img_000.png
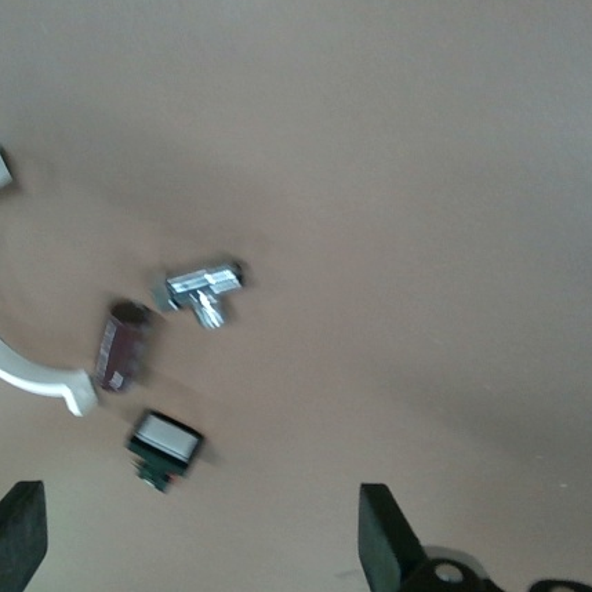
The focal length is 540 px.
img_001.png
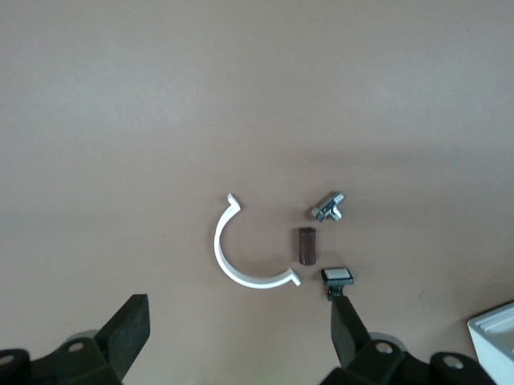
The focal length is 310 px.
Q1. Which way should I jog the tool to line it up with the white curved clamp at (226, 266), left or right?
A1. Left.

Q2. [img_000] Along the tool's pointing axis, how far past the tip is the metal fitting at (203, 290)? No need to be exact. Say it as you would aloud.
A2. Seventeen centimetres.

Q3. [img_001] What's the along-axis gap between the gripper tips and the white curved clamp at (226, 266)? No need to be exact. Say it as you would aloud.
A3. Thirty-six centimetres.

